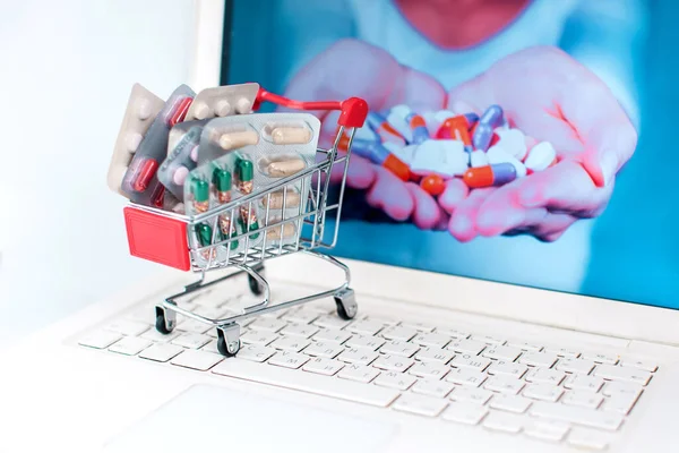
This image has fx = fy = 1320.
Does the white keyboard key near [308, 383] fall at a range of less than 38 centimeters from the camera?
nope
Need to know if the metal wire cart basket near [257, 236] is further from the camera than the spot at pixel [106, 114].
nope
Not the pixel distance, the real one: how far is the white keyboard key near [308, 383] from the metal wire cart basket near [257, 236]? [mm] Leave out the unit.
82
